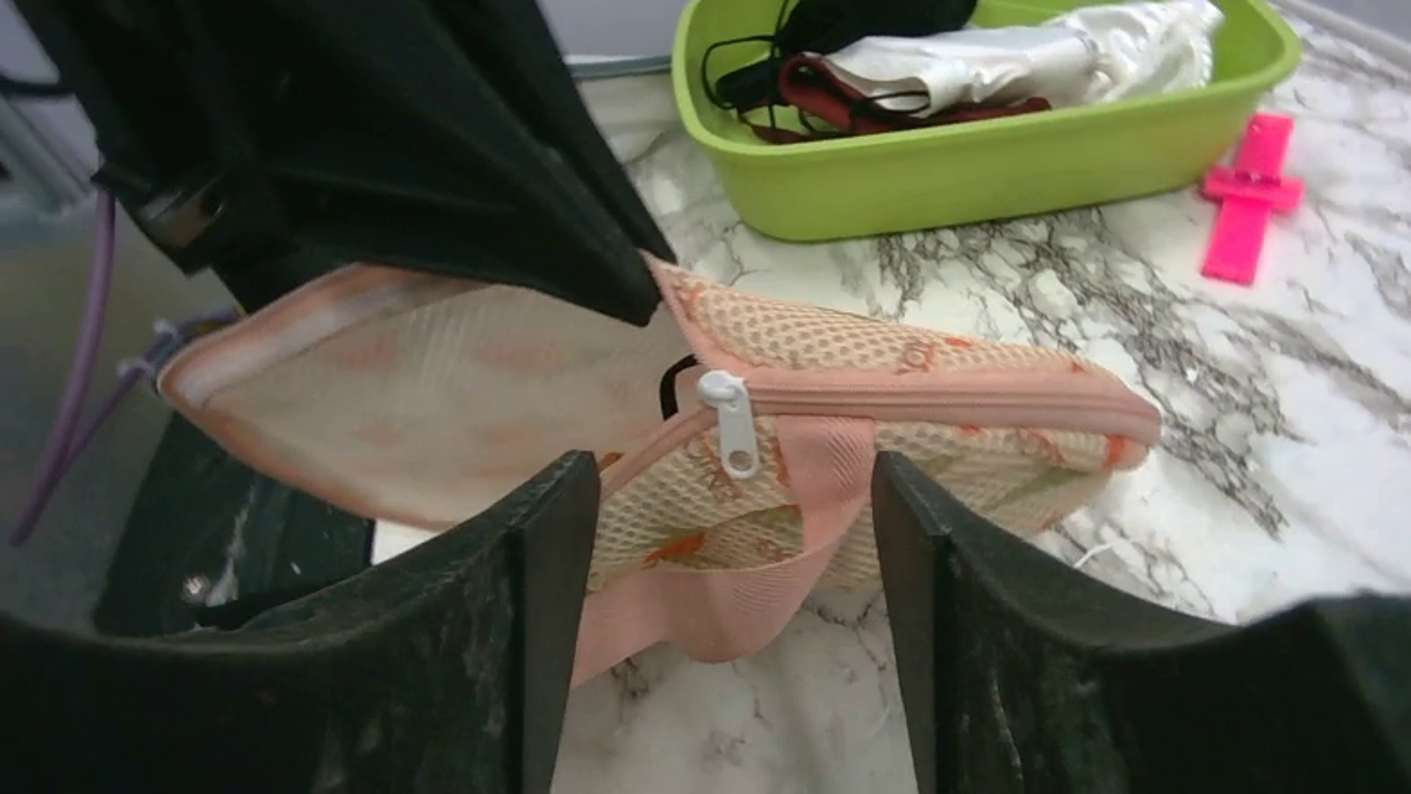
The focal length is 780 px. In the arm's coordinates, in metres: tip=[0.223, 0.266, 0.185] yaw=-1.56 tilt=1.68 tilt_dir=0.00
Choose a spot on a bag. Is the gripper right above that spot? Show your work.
Bag: pixel (399, 390)
Where the gripper would land: (751, 555)
Offset right in the image ≈ -0.078 m
Offset up in the image ≈ 0.031 m
Image right, in the arm's axes = (cos(yaw), sin(yaw)) = (cos(-1.56), sin(-1.56)) = (0.011, -1.000)
Image up, in the arm's axes = (-sin(yaw), cos(yaw)) = (1.000, 0.011)
Move = offset right × image right + offset up × image up = -0.078 × (0.011, -1.000) + 0.031 × (1.000, 0.011) = (0.030, 0.078) m
Goal = tip + move = (0.223, 0.266) + (0.030, 0.078) = (0.253, 0.344) m
Distance to move = √(0.030² + 0.078²) = 0.084 m
Lined up (within 0.02 m)? 0.084 ≥ 0.02, so no
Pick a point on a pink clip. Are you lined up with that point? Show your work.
Pink clip: pixel (1250, 187)
Where the gripper would land: (751, 555)
Offset right in the image ≈ 0.277 m
Offset up in the image ≈ 0.295 m
Image right, in the arm's axes = (cos(yaw), sin(yaw)) = (cos(-1.56), sin(-1.56)) = (0.011, -1.000)
Image up, in the arm's axes = (-sin(yaw), cos(yaw)) = (1.000, 0.011)
Move = offset right × image right + offset up × image up = 0.277 × (0.011, -1.000) + 0.295 × (1.000, 0.011) = (0.298, -0.274) m
Goal = tip + move = (0.223, 0.266) + (0.298, -0.274) = (0.521, -0.008) m
Distance to move = √(0.298² + (-0.274)²) = 0.405 m
Lined up (within 0.02 m)? 0.405 ≥ 0.02, so no
